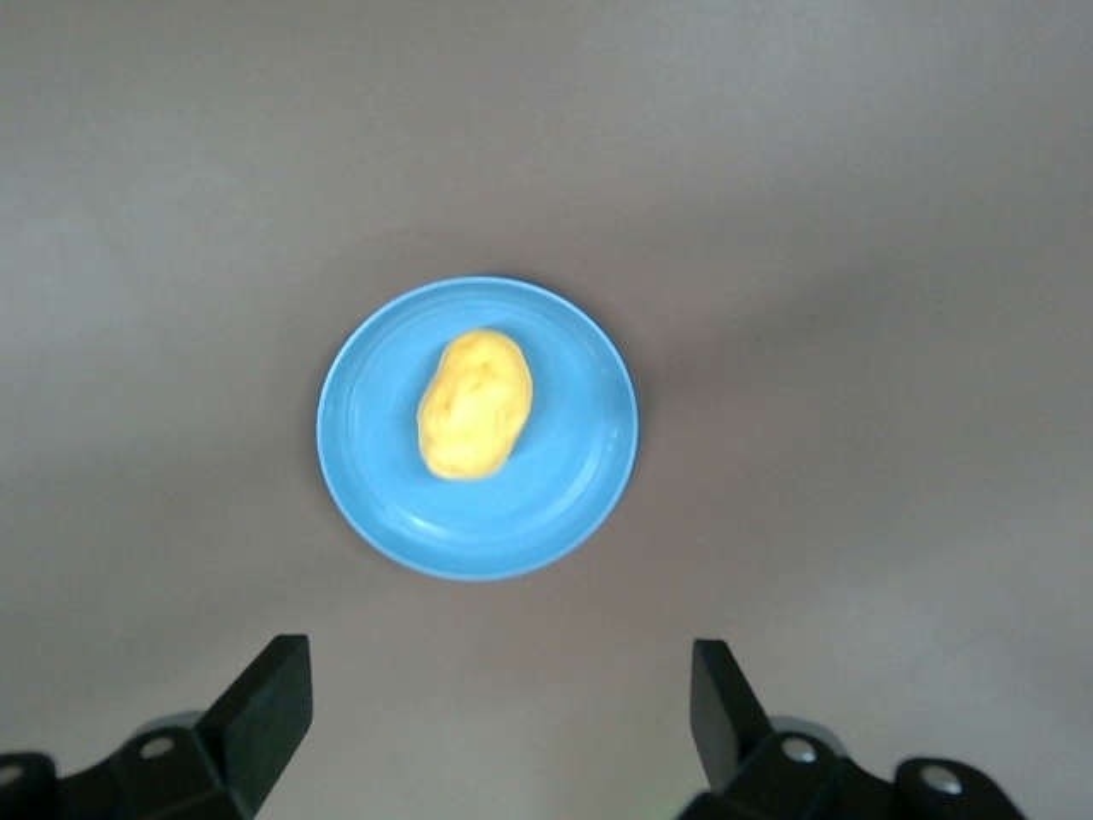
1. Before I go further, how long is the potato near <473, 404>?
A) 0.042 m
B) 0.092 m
B)
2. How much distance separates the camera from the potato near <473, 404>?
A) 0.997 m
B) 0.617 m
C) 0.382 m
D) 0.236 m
C)
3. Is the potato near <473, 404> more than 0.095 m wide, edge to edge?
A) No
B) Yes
A)
